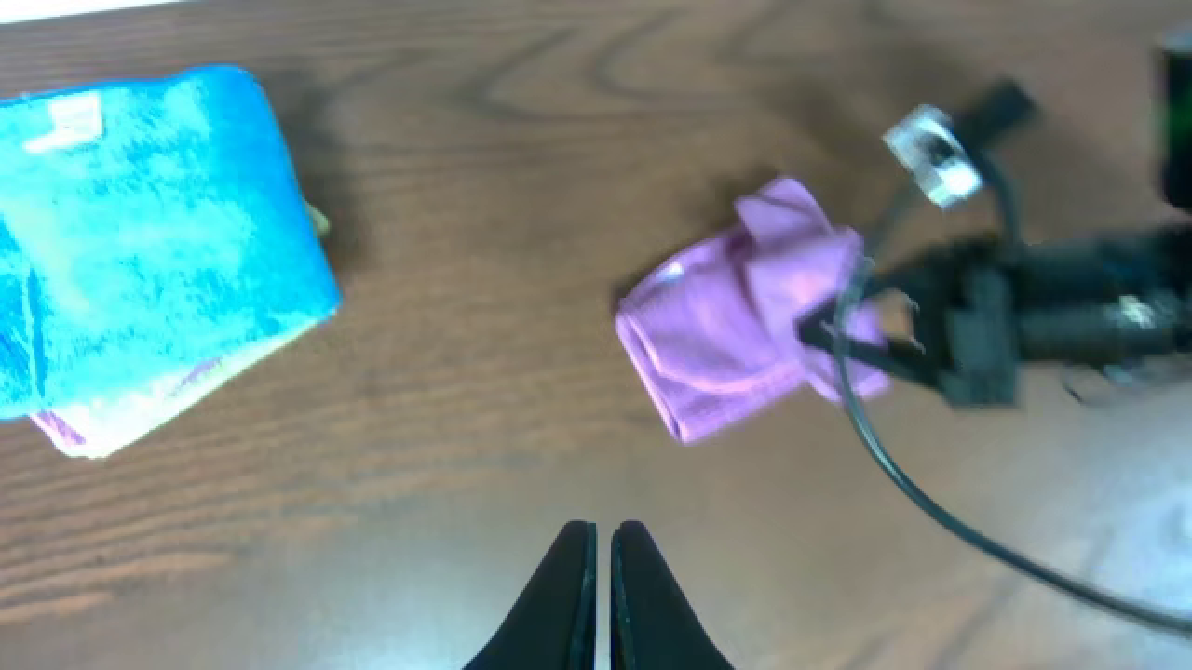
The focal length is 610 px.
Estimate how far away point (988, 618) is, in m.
0.41
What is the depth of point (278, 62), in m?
0.40
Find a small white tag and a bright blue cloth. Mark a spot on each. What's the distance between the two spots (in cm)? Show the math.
Small white tag: pixel (77, 114), depth ≈ 26.9 cm
Bright blue cloth: pixel (162, 263), depth ≈ 27.4 cm
Offset in the image plane ≈ 7.5 cm
Depth offset = 27.4 - 26.9 = 0.5 cm
Distance = √(offset in the image plane² + depth offset²) = √(7.5² + 0.5²) = 7.5 cm
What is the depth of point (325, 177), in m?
0.39
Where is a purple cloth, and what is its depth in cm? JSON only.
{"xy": [710, 315], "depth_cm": 38.4}
